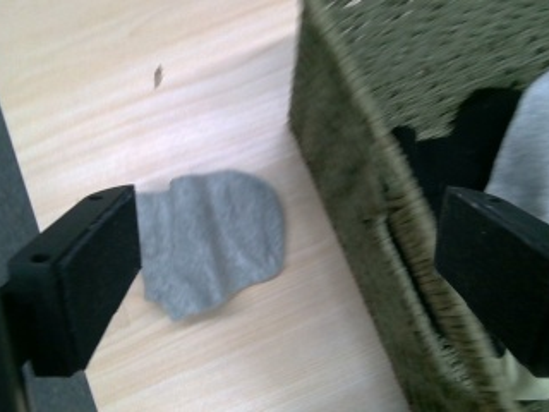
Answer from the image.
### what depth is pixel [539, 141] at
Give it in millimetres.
The depth is 206 millimetres.

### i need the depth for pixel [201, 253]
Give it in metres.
The camera is 0.237 metres from pixel [201, 253].

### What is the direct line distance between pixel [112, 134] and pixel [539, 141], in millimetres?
About 262 millimetres apart.

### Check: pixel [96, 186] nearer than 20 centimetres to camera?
No

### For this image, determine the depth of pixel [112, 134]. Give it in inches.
10.1 inches.

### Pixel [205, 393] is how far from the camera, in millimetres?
About 230 millimetres.

